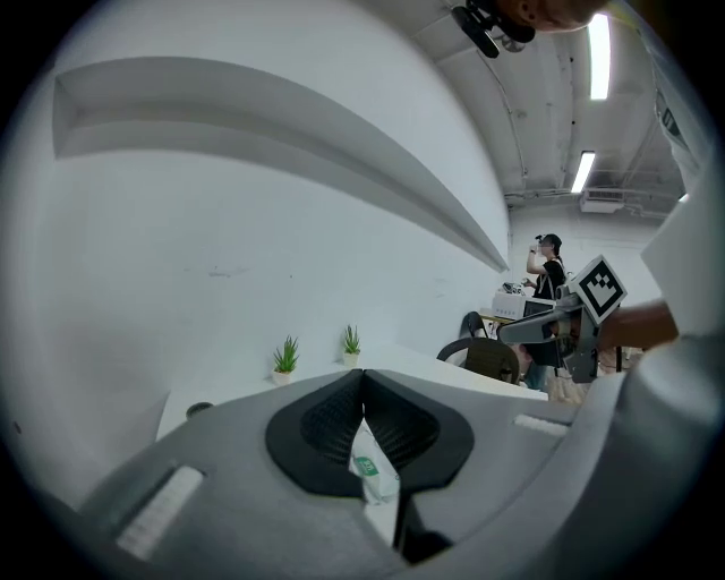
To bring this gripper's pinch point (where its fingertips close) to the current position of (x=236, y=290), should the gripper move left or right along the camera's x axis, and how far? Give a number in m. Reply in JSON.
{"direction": "left", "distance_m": 0.309}

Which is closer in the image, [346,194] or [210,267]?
[210,267]

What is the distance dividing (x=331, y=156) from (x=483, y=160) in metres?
2.01

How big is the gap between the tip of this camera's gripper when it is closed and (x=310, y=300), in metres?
0.41

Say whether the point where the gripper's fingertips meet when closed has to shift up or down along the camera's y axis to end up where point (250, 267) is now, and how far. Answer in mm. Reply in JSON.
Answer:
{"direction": "up", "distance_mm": 101}

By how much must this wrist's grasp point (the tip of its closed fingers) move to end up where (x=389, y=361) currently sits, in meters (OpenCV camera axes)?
(0.088, 0.214, 0.468)

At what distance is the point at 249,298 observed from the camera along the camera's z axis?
1.240ft

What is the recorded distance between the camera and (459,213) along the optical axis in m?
0.95

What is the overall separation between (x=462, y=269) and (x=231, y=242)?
1526mm

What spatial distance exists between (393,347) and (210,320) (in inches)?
25.57

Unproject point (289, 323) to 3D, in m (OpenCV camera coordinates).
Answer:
(-0.201, 0.101, 0.448)

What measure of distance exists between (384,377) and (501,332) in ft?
0.75

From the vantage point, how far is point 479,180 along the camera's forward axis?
1199mm

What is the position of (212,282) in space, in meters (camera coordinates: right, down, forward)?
(-0.344, -0.010, 0.320)

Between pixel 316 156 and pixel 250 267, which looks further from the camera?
pixel 316 156

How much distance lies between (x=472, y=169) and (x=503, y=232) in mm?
1987

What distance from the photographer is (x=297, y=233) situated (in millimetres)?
445

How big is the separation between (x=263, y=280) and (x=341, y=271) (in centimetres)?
23.9

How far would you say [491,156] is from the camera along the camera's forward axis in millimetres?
1939

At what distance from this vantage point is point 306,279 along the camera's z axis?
0.47 m

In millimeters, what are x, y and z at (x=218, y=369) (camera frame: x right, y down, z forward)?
(-359, 207, 327)

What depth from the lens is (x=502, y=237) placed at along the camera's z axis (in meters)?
2.19

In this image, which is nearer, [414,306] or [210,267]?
[210,267]

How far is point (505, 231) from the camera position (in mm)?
2669

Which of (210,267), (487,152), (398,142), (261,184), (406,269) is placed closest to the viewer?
(210,267)

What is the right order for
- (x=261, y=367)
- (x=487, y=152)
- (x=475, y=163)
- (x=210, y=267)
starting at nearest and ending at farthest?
(x=210, y=267) < (x=261, y=367) < (x=475, y=163) < (x=487, y=152)

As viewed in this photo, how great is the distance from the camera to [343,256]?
1.804ft
